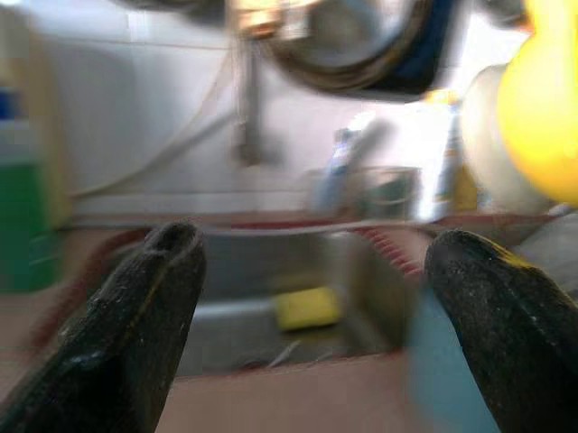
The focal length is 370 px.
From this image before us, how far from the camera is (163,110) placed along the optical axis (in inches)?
22.57

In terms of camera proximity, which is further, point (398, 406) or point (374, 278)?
point (374, 278)

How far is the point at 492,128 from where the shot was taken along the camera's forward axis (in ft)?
0.680

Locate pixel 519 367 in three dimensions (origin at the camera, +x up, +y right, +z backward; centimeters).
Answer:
(-2.8, 4.2, -6.6)

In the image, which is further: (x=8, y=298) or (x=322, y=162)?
(x=322, y=162)

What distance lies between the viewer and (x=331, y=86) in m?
0.578

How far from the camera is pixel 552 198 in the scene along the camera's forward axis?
0.645 feet

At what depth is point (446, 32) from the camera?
1.938 ft

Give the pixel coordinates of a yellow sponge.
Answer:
(307, 309)

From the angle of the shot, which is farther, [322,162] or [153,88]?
[322,162]

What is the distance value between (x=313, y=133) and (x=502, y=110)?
0.449m

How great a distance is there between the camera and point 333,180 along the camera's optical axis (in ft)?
1.975

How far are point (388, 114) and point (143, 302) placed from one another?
2.145 feet

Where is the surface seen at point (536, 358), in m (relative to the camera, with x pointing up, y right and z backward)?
(-0.025, 0.042, -0.062)

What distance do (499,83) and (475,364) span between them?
186mm

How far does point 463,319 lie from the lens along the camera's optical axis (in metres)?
0.083

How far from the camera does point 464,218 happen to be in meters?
0.678

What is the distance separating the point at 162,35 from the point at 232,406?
0.525 metres
